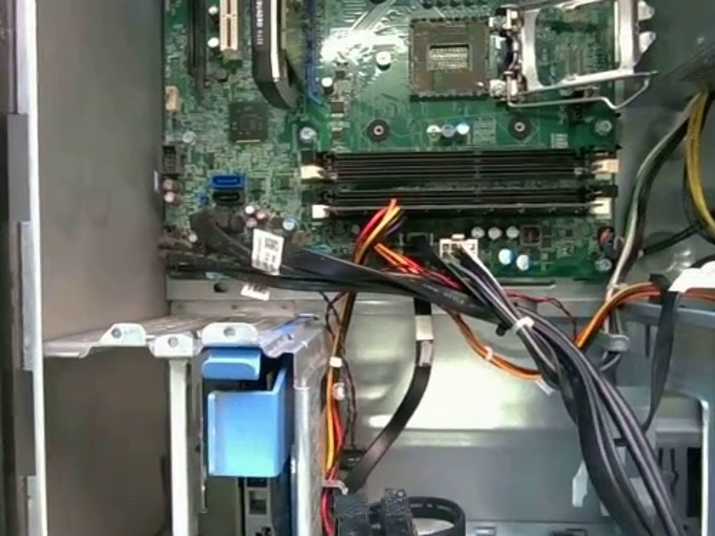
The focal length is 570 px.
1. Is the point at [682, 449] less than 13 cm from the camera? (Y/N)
N
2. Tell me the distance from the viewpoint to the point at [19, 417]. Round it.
16 cm
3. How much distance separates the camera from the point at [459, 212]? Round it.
30 cm
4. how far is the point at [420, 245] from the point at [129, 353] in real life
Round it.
15 cm
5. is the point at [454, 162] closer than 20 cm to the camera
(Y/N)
N
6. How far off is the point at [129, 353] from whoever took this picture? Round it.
28 cm
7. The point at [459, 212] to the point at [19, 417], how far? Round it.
22 cm
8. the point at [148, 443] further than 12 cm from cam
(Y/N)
Y
